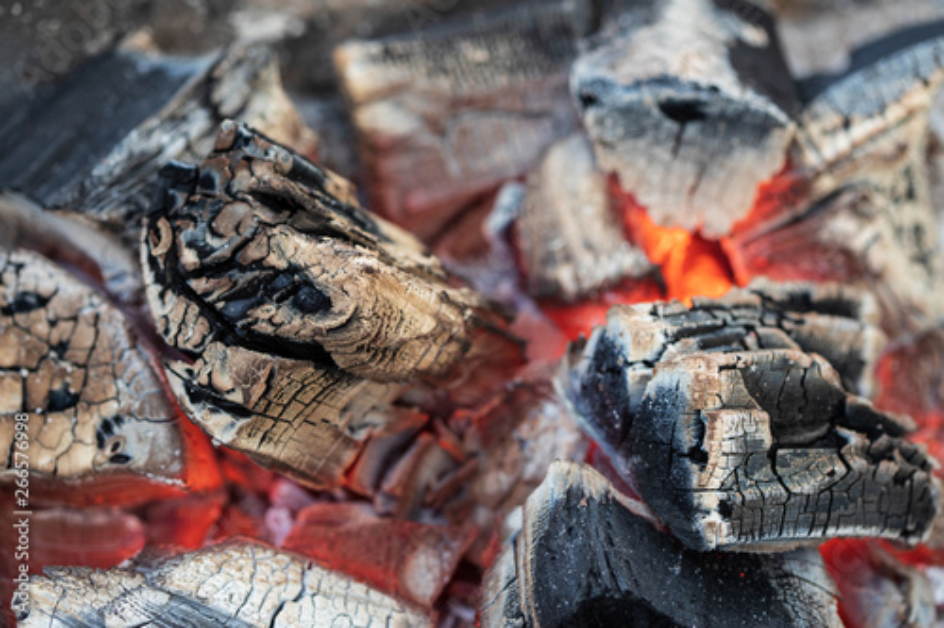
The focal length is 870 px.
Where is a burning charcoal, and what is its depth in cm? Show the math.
Pixel: (212, 593)
Edge pixels: (31, 593), (431, 619)
Size in pixels = √((431 − 31)² + (619 − 593)²) = 401 px
Physical size ≈ 10.7 cm
Distance = focal length × physical size / size in pixels = 870 × 10.7 / 401 = 23.2 cm
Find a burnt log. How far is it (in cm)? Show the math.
Pixel: (304, 312)
Edge pixels: (157, 202), (448, 413)
Size in pixels = √((448 − 157)² + (413 − 202)²) = 359 px
Physical size ≈ 9.7 cm
Distance = focal length × physical size / size in pixels = 870 × 9.7 / 359 = 23.5 cm
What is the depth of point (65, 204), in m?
0.28
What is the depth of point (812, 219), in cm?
31.8
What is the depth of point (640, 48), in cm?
31.5
